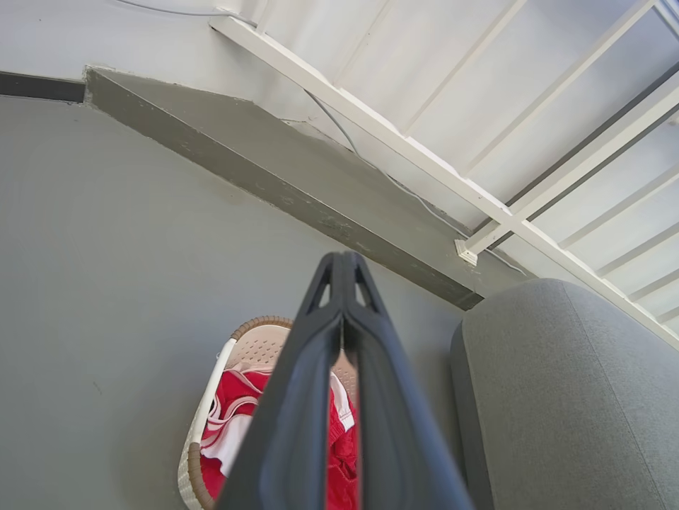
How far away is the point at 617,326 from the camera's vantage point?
1.928ft

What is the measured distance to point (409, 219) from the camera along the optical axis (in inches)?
38.66

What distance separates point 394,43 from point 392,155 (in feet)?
1.05

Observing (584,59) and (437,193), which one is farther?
(437,193)

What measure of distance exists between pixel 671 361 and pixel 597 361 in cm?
20.8

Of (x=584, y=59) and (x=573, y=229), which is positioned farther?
(x=573, y=229)

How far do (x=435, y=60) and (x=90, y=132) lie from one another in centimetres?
73.2

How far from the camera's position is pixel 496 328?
668mm

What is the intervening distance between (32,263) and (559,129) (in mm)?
1097

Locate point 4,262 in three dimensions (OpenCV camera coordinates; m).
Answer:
(-0.439, 0.010, 0.424)

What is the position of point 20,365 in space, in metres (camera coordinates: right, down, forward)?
(-0.368, 0.128, 0.376)

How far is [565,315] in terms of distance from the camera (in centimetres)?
59.0

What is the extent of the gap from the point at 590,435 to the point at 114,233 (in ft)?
2.46

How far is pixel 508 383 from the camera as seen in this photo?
58.7cm

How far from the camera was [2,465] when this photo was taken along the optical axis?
32.2cm

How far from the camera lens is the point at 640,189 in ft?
2.89

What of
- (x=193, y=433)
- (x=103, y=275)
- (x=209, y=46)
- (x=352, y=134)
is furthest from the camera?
(x=352, y=134)

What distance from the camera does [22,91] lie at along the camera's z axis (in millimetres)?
568

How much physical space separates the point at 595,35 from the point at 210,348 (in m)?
0.95

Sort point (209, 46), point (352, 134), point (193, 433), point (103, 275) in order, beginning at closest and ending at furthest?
point (193, 433) < point (103, 275) < point (209, 46) < point (352, 134)

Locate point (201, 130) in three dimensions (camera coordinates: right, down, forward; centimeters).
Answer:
(-28.2, -25.4, 68.8)

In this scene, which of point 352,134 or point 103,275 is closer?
point 103,275

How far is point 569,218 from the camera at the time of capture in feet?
3.46
